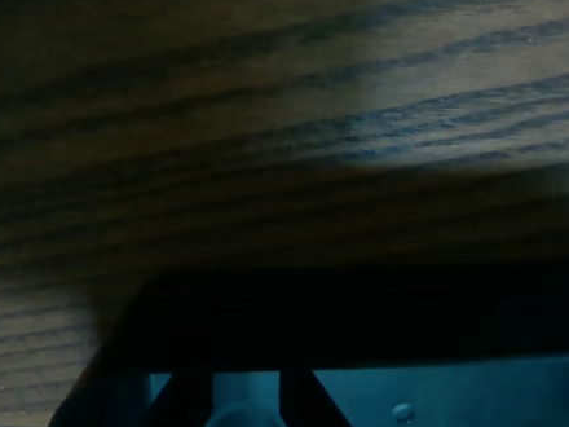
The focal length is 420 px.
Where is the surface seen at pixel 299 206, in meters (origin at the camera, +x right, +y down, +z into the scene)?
(0.003, -0.002, 0.108)

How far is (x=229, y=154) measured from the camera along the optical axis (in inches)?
3.92

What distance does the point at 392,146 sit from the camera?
0.105m

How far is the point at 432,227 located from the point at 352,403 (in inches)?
2.45

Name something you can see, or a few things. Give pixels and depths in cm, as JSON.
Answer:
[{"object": "tray wall", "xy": [382, 313], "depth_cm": 9.3}]

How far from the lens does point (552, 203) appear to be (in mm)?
119

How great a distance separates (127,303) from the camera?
0.366ft

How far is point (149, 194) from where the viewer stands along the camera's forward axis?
3.95 inches

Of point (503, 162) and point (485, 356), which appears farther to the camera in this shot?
point (503, 162)

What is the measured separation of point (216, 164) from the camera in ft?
0.328

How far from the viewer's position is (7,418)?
12.3cm

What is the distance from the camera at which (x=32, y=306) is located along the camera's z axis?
10.8 centimetres

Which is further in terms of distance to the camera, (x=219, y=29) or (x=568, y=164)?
(x=568, y=164)

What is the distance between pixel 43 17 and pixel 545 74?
11.3 cm

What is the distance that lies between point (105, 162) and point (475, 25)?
90 mm

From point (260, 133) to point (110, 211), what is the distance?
42 mm

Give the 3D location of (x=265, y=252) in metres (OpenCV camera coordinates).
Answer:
(-0.005, 0.010, 0.111)
